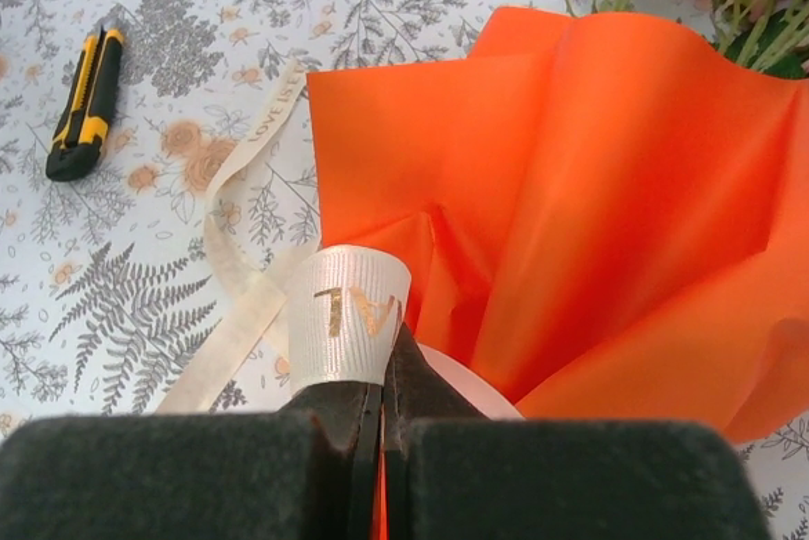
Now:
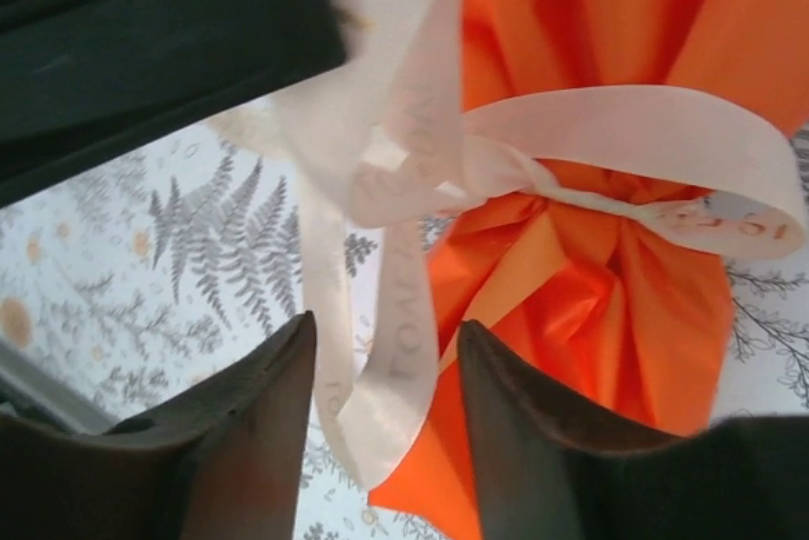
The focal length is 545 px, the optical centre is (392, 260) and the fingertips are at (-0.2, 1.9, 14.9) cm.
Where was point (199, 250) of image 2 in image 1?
[105, 311]
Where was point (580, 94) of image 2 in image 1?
[453, 362]
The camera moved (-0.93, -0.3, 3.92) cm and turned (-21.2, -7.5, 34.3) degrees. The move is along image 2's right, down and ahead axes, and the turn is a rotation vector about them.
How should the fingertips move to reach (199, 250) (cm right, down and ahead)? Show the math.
In image 1: (105, 311)
Lens distortion: small
Without the rotation = (105, 311) rotated by (21.2, 7.5, -34.3) degrees = (207, 245)
Parallax in x = 207 - 199 = 8 px, too small to triangulate
Depth ≈ 32.2 cm
Right of the camera = (x - centre x) * depth / focal length = (199 - 392) * 32.2 / 545 = -11.4 cm
Down from the camera = (y - centre y) * depth / focal length = (250 - 260) * 32.2 / 545 = -0.6 cm
Offset = (right, down, depth) - fingertips = (-11.4, -0.6, 32.2) - (-0.2, 1.9, 14.9) = (-11.2, -2.5, 17.3) cm
Between the fingers? no
